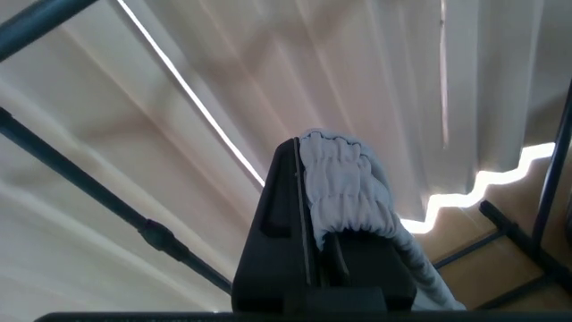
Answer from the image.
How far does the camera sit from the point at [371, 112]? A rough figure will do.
788mm
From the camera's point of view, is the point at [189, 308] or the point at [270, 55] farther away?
the point at [189, 308]
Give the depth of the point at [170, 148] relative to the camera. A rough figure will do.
696mm
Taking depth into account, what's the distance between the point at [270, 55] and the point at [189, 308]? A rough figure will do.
997mm
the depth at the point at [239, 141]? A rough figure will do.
723mm
